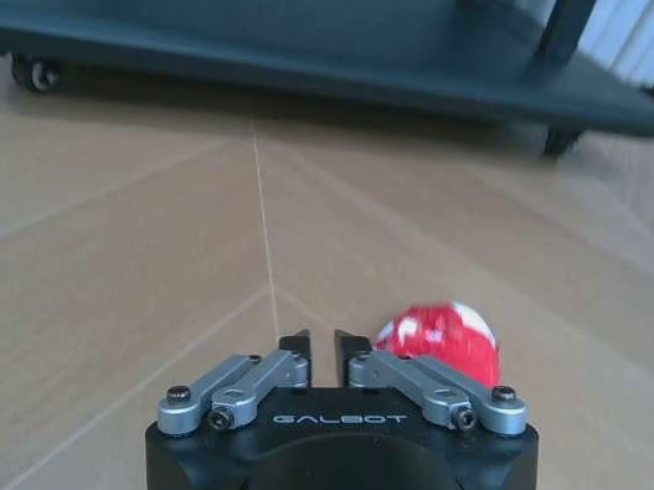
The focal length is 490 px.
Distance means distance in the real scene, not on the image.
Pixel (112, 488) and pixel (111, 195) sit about 20.6 cm from each other.
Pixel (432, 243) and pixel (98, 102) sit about 32.1 cm from each other.
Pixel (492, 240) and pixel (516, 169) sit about 15.6 cm from each other.
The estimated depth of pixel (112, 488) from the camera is 21.0 cm.
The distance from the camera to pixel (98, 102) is 42.5 cm.
